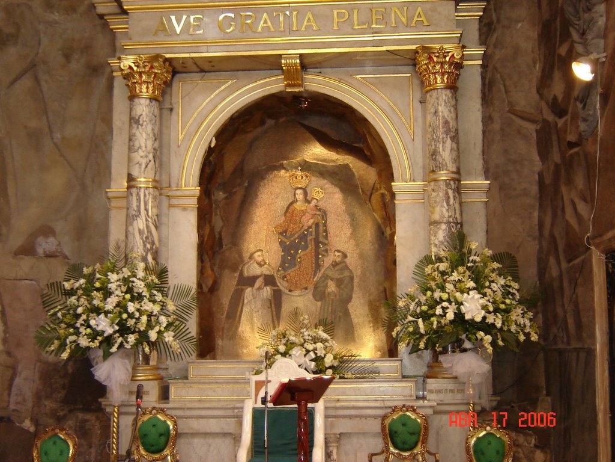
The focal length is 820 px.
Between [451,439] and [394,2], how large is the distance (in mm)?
4891

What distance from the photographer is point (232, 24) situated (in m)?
9.50

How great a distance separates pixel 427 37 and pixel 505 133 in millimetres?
1536

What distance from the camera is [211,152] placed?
33.7ft

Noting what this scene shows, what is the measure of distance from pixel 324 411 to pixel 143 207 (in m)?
3.32

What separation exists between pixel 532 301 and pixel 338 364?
7.21 feet

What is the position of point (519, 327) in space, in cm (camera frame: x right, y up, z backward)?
(211, -96, -816)

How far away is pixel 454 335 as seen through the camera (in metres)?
8.05

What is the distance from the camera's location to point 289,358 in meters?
8.35

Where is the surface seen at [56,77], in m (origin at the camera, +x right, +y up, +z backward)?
(-3.21, 1.96, -10.45)

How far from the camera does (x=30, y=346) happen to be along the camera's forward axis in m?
9.97

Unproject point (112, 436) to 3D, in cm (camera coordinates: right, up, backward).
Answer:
(-192, -201, -803)

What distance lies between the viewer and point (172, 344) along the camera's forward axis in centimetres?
848

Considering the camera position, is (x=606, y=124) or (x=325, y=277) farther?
(x=325, y=277)

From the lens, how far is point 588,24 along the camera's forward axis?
8070 mm

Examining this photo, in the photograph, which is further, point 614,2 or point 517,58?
point 517,58

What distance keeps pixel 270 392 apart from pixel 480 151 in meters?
4.00

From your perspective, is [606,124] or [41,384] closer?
[606,124]

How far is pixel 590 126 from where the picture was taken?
8062 mm

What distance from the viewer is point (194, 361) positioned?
30.8ft

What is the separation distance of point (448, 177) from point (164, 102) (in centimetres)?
358
